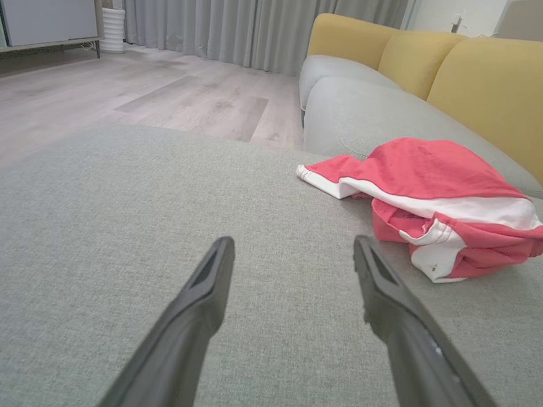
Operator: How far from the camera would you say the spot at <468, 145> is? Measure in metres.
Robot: 0.76
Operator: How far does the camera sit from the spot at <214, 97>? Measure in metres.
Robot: 2.19
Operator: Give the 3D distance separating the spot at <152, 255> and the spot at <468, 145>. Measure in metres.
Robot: 0.83
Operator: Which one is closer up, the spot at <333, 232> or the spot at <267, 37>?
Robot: spot at <333, 232>
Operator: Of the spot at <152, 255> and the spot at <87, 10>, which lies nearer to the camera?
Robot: spot at <152, 255>
